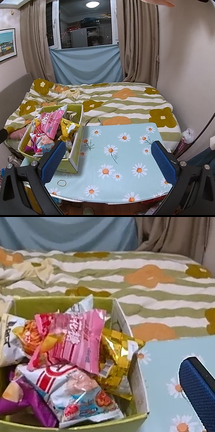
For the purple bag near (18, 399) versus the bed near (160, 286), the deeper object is the bed.
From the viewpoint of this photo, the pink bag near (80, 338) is 31.8 centimetres away.
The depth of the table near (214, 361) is 53.0 centimetres.
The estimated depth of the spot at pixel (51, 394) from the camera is 29.3 centimetres.
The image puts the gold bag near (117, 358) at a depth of 34.3 centimetres.
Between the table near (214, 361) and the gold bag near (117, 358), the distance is 32.9 centimetres.
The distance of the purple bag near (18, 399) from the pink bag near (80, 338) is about 13.5 centimetres.
